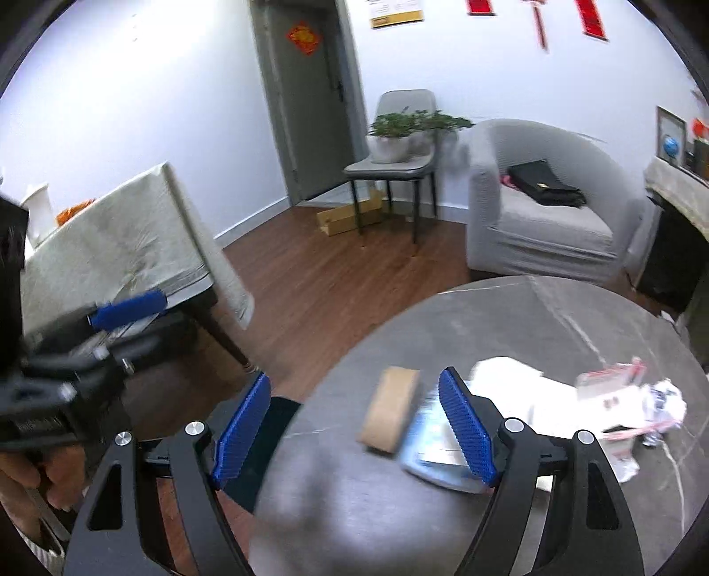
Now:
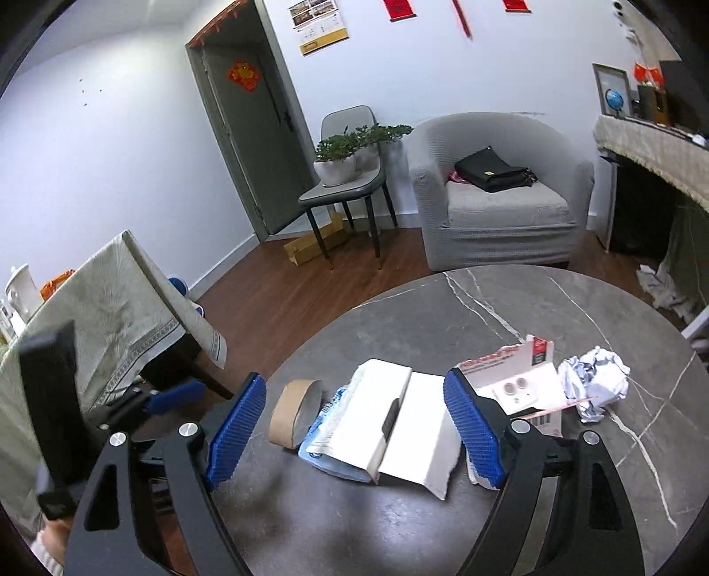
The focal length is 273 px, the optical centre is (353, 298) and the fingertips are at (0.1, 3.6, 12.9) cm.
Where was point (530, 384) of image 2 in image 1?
[620, 403]
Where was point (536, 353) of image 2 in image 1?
[632, 375]
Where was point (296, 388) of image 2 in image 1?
[399, 378]
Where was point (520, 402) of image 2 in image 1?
[612, 419]
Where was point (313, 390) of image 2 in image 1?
[414, 382]
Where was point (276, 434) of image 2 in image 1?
[374, 432]
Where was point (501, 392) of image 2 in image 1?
[601, 407]
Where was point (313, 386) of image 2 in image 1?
[415, 377]
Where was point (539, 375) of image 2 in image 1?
[627, 396]
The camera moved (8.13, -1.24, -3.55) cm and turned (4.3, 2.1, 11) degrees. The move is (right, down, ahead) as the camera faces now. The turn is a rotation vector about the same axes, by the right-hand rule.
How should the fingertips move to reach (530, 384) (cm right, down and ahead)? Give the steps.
Same point in image 1: (620, 403)
Lens distortion: too large to triangulate
Depth by eye ≈ 14.9 cm
Right of the camera ≈ 11.9 cm
Down from the camera ≈ 5.8 cm
Offset = (right, down, depth) − fingertips = (11.9, 5.8, 14.9) − (0.1, 3.6, 12.9) = (11.8, 2.2, 2.0) cm
If I closed now, would that point be between the fingertips? no
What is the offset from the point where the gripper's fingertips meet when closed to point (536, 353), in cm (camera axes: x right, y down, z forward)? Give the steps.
Same point in image 1: (632, 375)
Lens distortion: too large to triangulate
Depth by eye ≈ 15.1 cm
Right of the camera ≈ 12.3 cm
Down from the camera ≈ 3.7 cm
Offset = (right, down, depth) − fingertips = (12.3, 3.7, 15.1) − (0.1, 3.6, 12.9) = (12.2, 0.1, 2.2) cm
If I closed now, would that point be between the fingertips? no
